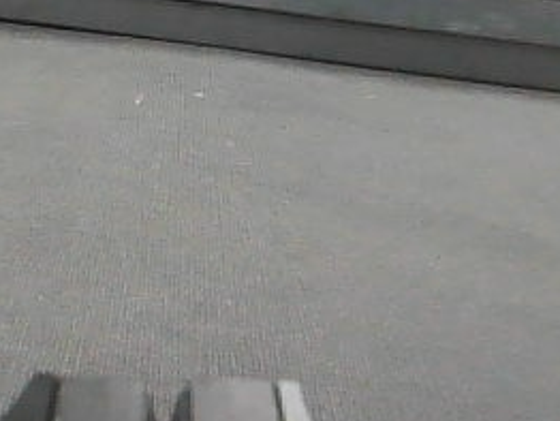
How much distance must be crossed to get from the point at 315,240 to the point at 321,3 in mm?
430

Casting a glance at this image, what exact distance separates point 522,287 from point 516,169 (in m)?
0.211

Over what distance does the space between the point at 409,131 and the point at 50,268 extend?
1.325 feet

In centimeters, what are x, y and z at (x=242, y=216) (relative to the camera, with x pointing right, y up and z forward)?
(-2.1, -0.4, 60.7)

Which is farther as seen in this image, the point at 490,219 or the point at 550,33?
the point at 550,33

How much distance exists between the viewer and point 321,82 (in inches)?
36.36

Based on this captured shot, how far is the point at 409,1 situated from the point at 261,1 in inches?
5.27

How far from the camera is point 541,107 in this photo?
96.4cm

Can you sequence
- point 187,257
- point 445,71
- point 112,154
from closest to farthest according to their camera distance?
point 187,257 → point 112,154 → point 445,71

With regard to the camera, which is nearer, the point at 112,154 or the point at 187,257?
the point at 187,257

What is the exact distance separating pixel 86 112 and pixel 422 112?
28.7cm

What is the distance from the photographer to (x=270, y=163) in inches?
27.75

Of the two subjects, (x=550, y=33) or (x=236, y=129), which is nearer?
(x=236, y=129)

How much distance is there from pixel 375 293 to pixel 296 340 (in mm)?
77

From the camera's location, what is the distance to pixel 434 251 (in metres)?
0.603

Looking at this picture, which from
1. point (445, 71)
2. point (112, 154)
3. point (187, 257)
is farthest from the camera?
point (445, 71)

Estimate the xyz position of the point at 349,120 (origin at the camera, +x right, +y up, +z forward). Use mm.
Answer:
(53, 70, 832)

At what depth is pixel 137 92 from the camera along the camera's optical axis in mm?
812

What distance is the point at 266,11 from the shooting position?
970 mm

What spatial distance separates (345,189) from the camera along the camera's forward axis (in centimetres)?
68.0

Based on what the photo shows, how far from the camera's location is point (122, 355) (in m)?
0.410

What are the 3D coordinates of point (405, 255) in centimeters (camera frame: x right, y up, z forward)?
(6.7, -2.5, 58.9)

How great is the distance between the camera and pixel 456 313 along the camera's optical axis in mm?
531
